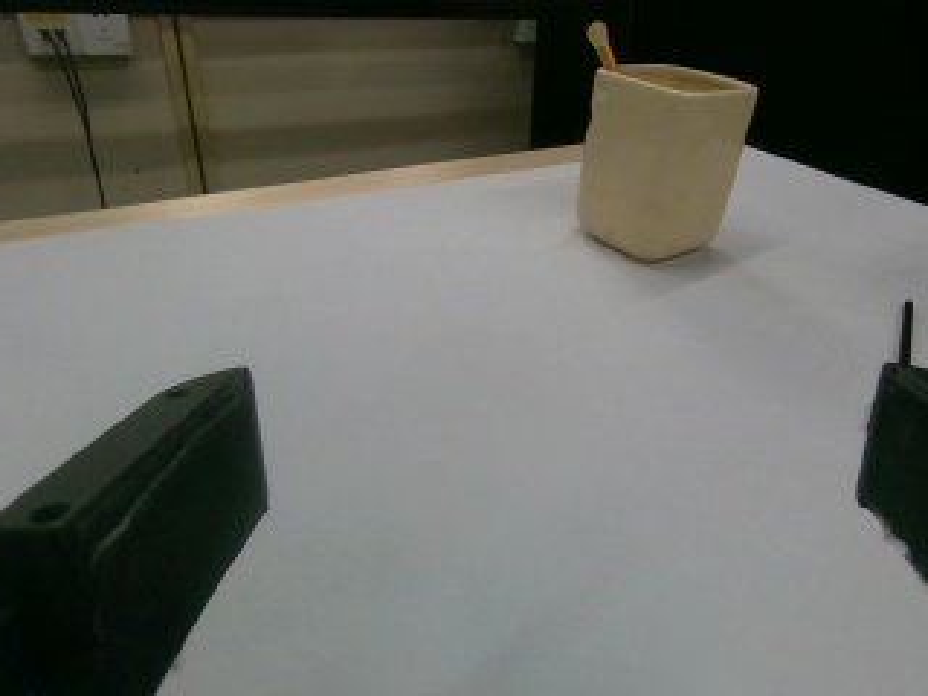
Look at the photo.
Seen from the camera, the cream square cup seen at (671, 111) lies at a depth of 36.4 centimetres.
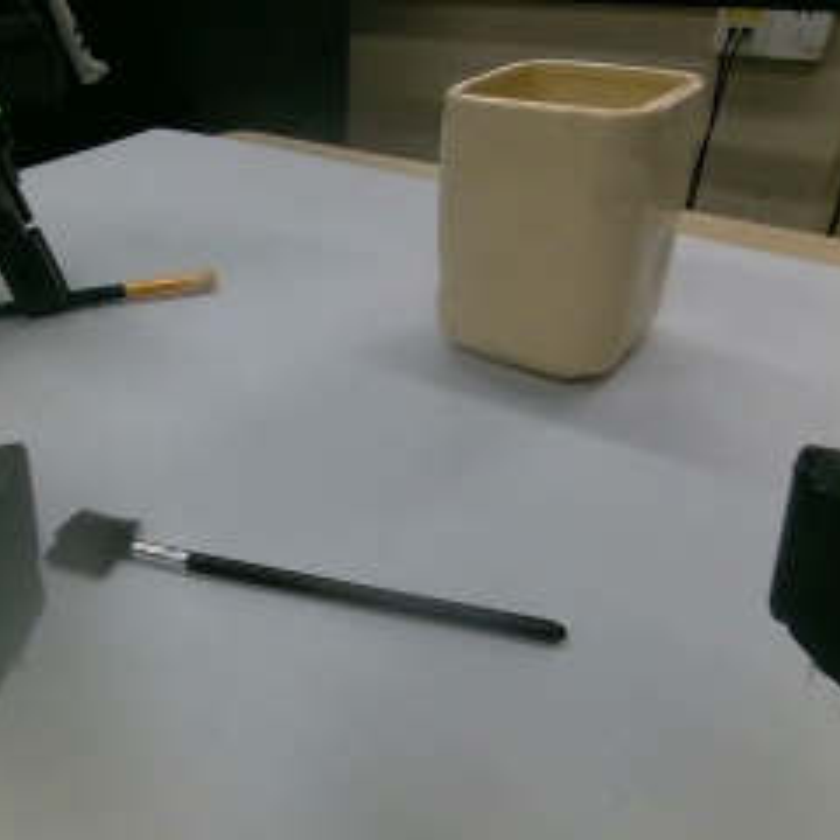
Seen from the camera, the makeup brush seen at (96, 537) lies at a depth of 25.5 centimetres.
